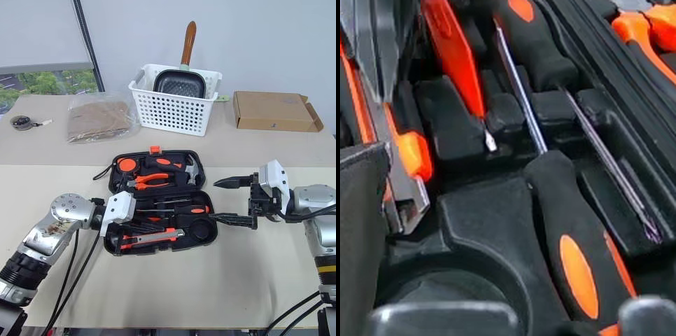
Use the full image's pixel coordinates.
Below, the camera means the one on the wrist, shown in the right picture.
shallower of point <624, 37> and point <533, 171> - point <533, 171>
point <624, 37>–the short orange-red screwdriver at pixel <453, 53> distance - 91 millimeters
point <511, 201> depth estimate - 215 millimeters
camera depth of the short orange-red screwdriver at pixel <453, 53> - 276 millimeters
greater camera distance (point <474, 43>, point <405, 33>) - point <474, 43>
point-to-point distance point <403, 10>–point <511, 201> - 98 millimeters
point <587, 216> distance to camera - 210 millimeters
